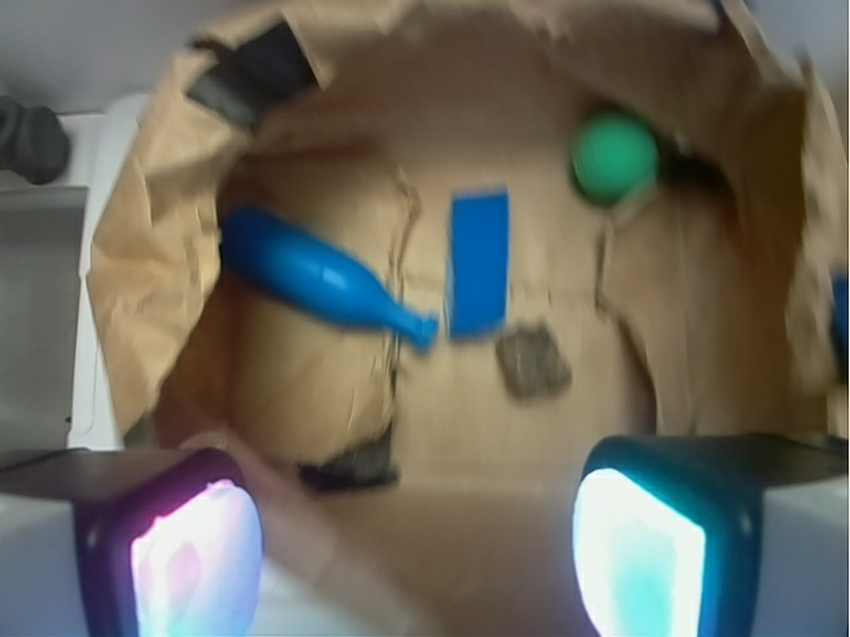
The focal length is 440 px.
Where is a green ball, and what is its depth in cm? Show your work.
Location: (615, 157)
Opposite edges: (571, 159), (659, 159)
Size in the image = 659 - 571 = 88 px
Real size ~ 4.1 cm
Depth = focal length * real size / size in the image = 440 * 4.1 / 88 = 20.5 cm
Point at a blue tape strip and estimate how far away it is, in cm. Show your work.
Location: (478, 260)
Opposite edges: (478, 193), (478, 336)
Size in the image = 336 - 193 = 143 px
Real size ~ 7.1 cm
Depth = focal length * real size / size in the image = 440 * 7.1 / 143 = 21.8 cm
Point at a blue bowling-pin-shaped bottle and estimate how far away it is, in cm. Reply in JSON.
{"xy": [319, 280], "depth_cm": 20.1}
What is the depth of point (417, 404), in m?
0.22
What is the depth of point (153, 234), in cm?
12.6
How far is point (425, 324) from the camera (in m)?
0.20
